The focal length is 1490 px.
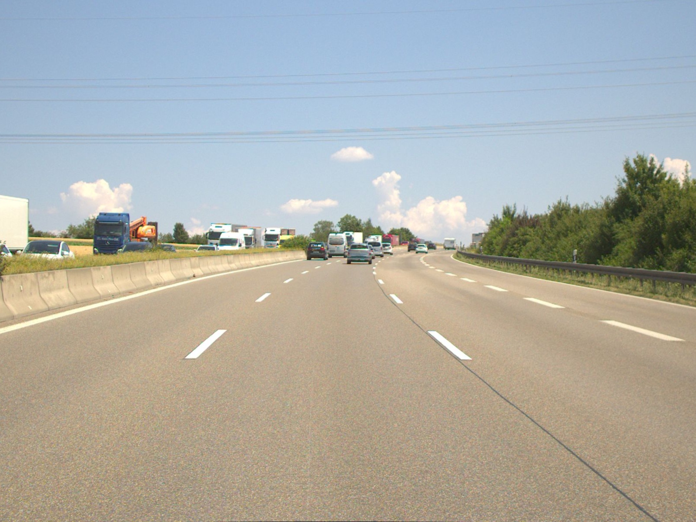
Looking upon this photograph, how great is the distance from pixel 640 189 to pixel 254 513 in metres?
68.4

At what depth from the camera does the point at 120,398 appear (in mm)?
14576

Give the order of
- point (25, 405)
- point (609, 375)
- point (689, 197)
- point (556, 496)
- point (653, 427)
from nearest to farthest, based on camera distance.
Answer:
1. point (556, 496)
2. point (653, 427)
3. point (25, 405)
4. point (609, 375)
5. point (689, 197)

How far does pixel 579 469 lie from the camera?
10.4 metres

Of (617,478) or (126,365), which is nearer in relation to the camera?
(617,478)

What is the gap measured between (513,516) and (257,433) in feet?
12.7

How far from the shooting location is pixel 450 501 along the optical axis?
9135 millimetres

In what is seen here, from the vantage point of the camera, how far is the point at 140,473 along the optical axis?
9.89m

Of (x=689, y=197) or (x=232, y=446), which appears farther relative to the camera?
(x=689, y=197)

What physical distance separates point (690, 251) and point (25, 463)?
51423 mm

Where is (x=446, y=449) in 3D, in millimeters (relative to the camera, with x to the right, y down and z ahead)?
(746, 1410, 11272)

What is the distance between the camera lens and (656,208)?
7566 cm

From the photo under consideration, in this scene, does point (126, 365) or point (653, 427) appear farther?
point (126, 365)

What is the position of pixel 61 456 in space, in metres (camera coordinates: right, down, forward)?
(-2.05, 1.39, 10.66)

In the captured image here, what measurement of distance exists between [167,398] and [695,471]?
5992mm

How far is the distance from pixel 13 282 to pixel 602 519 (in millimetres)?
20858

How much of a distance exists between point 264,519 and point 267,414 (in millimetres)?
5076

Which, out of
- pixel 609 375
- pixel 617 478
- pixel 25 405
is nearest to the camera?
pixel 617 478

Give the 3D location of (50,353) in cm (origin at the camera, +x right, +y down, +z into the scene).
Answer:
(-396, 123, 1978)

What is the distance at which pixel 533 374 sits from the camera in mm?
18048

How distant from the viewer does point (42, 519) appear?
26.8ft

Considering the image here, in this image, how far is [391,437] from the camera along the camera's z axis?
11966 mm

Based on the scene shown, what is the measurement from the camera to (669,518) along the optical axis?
340 inches
